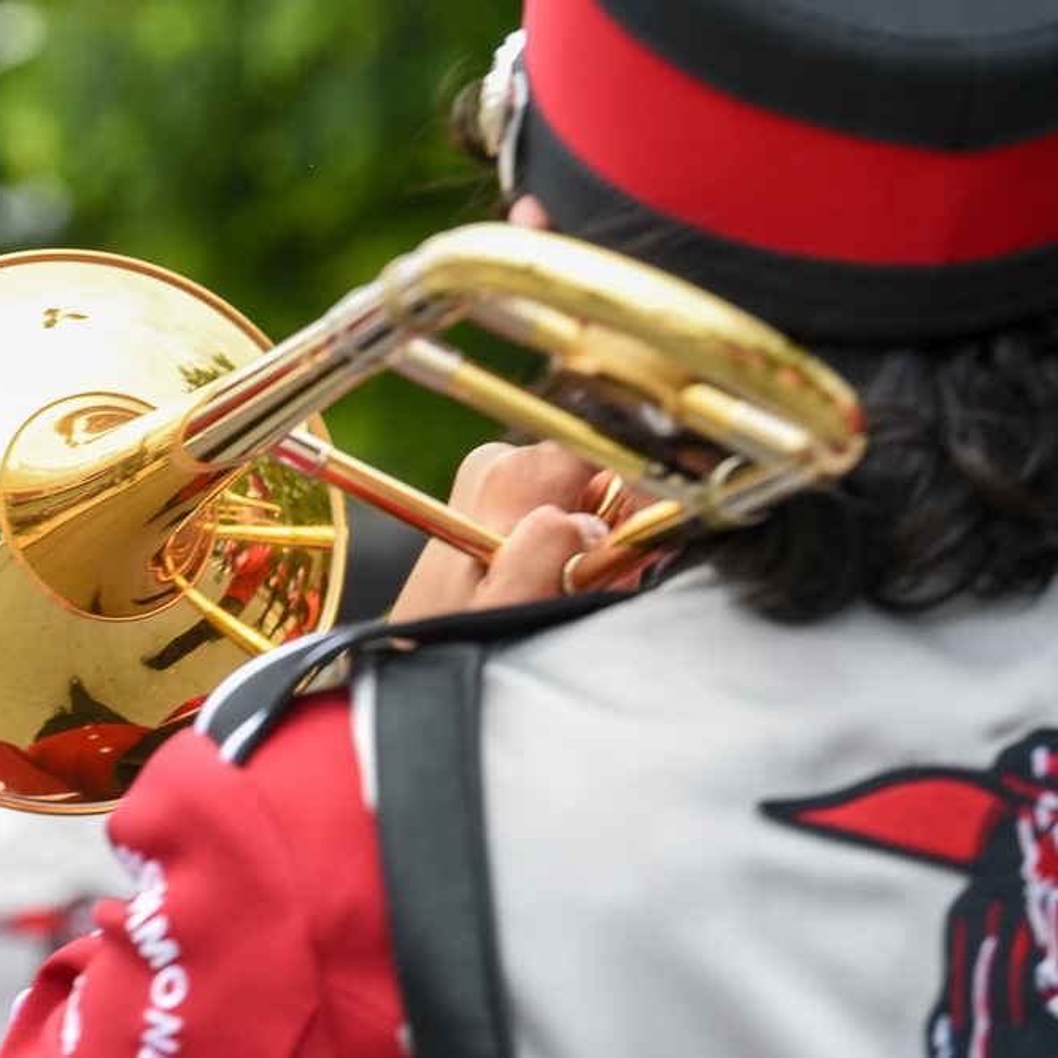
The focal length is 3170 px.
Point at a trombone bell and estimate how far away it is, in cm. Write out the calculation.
Location: (43, 528)
Endpoints: (29, 809), (57, 251)
Size in the image = √((57 - 29)² + (809 - 251)²) = 559 px
Real size ≈ 21.0 cm
Distance = focal length × real size / size in the image = 3170 × 21.0 / 559 = 119.1 cm
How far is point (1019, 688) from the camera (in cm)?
100.8
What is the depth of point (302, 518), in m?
1.229
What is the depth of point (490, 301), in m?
0.955
